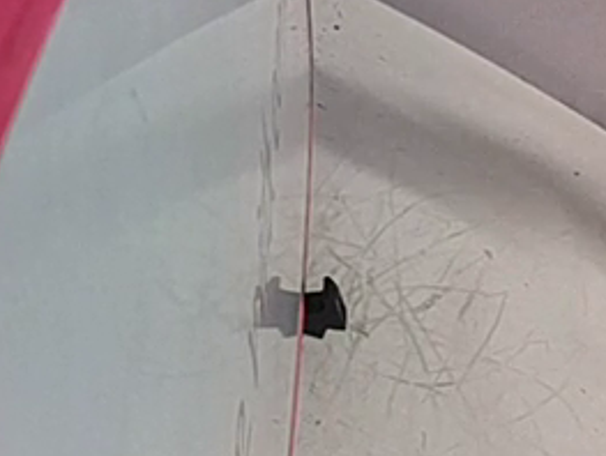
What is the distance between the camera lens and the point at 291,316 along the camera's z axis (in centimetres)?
39.9

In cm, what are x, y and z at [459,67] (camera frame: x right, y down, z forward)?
(13.2, -13.0, 63.5)

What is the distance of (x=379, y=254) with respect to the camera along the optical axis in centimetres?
46.4

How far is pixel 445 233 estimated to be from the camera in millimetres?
498

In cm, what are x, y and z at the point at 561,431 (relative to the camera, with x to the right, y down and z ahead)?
(15.5, 11.8, 43.9)

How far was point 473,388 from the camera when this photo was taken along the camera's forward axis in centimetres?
43.2

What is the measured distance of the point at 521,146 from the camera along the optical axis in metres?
0.599

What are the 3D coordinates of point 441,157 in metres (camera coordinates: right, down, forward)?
(0.098, -0.048, 0.545)

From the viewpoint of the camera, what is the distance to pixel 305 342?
0.405m

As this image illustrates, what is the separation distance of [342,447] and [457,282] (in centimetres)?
14.6

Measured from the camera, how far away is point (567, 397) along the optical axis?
457mm

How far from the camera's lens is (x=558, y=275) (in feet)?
1.710

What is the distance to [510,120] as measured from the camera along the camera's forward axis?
2.017 ft

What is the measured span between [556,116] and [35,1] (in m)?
0.651
